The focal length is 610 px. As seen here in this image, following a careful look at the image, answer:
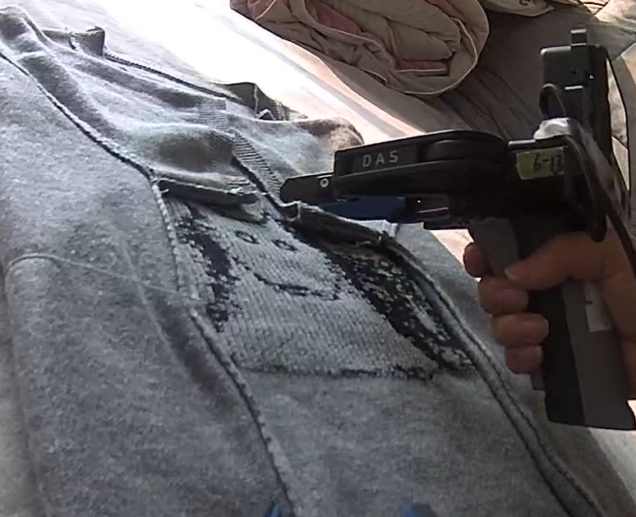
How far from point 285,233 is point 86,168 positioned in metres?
0.11

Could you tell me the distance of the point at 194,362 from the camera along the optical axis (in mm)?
189

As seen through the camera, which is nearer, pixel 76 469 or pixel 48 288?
pixel 76 469

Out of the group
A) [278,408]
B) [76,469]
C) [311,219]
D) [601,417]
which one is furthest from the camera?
[311,219]

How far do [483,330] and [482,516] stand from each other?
0.15 meters

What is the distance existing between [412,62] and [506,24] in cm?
29.2

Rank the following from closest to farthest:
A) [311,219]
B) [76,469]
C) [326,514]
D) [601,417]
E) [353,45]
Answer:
[76,469], [326,514], [601,417], [311,219], [353,45]

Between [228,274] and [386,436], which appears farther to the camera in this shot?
[228,274]

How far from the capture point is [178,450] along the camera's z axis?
0.500 feet

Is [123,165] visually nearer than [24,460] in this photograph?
No

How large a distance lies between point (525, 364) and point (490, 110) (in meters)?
1.03

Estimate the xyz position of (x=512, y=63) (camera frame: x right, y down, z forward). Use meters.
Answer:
(0.400, -0.425, 1.214)

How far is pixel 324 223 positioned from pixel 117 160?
12.2 cm

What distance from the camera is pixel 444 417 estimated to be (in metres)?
0.25

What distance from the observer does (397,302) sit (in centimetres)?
31.1

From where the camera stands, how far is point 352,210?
346 mm

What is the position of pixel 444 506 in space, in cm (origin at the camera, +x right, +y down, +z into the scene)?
(4.4, 8.5, 19.8)

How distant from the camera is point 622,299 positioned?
0.823 ft

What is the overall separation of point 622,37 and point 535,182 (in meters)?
1.05

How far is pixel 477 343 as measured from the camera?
0.31m

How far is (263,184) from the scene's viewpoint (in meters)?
0.36

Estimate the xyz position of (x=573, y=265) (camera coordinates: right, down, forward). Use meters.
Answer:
(0.112, 0.000, 0.257)

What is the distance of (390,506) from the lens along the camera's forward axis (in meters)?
0.19
